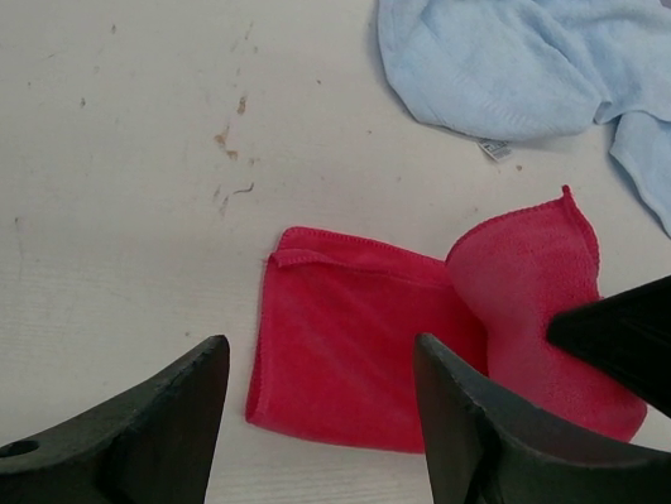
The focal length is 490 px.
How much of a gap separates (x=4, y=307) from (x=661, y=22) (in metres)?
0.661

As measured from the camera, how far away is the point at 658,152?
51.3 centimetres

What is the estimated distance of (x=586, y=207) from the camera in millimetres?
470

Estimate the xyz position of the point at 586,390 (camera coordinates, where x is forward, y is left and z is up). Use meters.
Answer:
(0.214, -0.112, -0.062)

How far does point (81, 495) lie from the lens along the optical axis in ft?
0.210

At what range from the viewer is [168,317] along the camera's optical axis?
32.1cm

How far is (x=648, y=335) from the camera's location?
187mm

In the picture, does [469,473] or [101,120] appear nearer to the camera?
[469,473]

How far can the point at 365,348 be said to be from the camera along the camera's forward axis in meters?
0.349

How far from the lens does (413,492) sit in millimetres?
347

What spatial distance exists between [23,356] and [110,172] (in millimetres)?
126

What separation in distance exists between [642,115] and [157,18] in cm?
46.5

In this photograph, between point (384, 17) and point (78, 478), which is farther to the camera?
point (384, 17)

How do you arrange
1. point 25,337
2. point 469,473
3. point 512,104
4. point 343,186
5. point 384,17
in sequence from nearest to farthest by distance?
1. point 469,473
2. point 25,337
3. point 343,186
4. point 384,17
5. point 512,104

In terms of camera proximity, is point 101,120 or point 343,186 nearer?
point 101,120

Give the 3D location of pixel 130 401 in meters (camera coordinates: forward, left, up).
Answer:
(0.095, 0.039, -0.029)

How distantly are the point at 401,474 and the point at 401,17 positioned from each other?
14.22 inches

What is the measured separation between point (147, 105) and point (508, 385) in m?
0.297

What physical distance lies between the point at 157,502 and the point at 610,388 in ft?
0.644

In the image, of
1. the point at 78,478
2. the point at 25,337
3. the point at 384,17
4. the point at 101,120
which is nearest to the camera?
the point at 78,478

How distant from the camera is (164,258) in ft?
1.078

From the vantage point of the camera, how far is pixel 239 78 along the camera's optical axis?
37.8cm

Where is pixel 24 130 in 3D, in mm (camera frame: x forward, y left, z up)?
(319, 199, 78)
